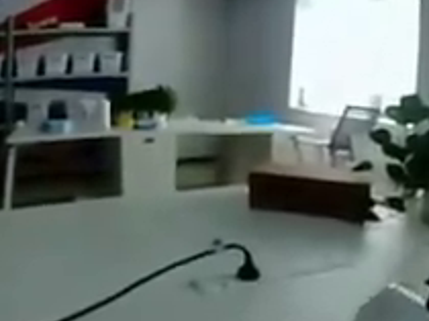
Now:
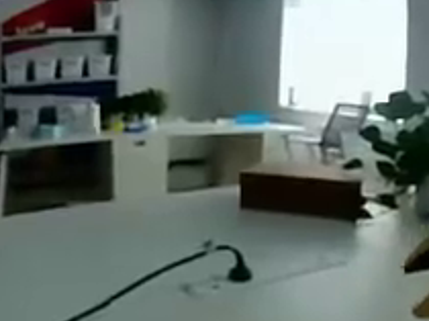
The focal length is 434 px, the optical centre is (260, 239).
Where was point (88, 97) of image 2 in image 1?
[99, 92]
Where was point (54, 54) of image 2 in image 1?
[65, 49]
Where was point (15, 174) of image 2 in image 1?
[23, 168]
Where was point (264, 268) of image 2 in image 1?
[272, 268]
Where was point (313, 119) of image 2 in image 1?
[323, 121]
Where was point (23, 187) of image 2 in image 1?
[31, 180]
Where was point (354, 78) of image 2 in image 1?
[365, 81]
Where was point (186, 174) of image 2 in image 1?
[195, 172]
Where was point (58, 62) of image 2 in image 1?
[69, 57]
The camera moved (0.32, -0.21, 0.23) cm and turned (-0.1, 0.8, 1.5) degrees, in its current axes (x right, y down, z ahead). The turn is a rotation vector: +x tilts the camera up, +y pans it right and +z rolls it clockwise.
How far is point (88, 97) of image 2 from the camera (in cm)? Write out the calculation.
Same point in image 1: (99, 92)
Lens distortion: too large to triangulate
Depth by eye ≈ 490.2 cm
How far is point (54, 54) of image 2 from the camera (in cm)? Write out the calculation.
Same point in image 1: (65, 49)
Lens distortion: too large to triangulate
Depth by eye ≈ 461.2 cm
